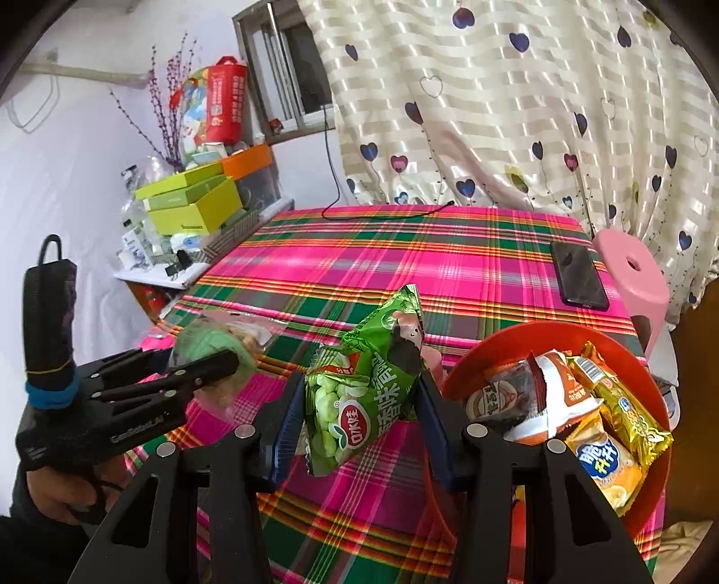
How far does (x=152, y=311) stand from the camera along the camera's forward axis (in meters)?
0.99

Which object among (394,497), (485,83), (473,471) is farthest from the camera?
(485,83)

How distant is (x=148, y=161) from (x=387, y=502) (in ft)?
3.72

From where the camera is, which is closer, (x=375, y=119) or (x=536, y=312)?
(x=536, y=312)

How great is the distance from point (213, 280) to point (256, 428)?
1.681 ft

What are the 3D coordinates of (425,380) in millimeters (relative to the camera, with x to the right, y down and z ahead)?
(27, 30, 105)

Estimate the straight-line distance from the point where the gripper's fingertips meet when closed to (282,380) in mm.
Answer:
190

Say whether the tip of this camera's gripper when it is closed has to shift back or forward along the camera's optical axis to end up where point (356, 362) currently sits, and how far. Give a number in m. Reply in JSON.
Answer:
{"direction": "back", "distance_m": 0.020}

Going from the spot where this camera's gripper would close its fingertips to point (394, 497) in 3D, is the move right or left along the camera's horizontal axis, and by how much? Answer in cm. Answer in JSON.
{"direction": "right", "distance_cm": 2.7}

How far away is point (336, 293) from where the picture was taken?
0.39 m

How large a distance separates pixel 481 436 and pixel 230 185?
0.76 meters

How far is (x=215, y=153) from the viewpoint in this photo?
62.1cm

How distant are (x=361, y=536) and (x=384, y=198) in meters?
0.66

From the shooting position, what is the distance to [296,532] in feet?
0.54

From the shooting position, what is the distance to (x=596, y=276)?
29.6 centimetres

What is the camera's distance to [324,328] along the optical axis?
344mm

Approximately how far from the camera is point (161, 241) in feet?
2.21

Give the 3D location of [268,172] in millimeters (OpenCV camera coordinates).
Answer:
(-302, -445, 811)

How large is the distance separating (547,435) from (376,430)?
133 mm

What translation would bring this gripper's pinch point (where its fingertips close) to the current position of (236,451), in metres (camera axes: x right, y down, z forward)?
(-0.036, 0.005, -0.063)

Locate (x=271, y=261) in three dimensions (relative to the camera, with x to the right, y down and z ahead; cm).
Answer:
(-17.0, -8.6, 51.6)

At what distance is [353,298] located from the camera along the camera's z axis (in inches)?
14.91

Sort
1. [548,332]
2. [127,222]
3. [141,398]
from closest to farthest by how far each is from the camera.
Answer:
[141,398] → [548,332] → [127,222]

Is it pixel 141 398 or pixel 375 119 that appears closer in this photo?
pixel 141 398

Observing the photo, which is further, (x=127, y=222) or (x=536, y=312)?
(x=127, y=222)

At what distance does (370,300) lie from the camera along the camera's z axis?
36.8 cm

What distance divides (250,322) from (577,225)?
620mm
